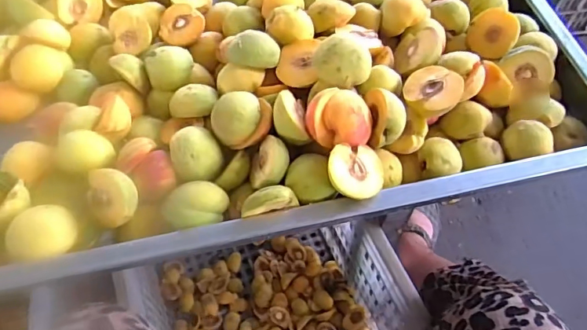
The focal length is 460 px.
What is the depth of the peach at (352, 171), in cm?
46.5
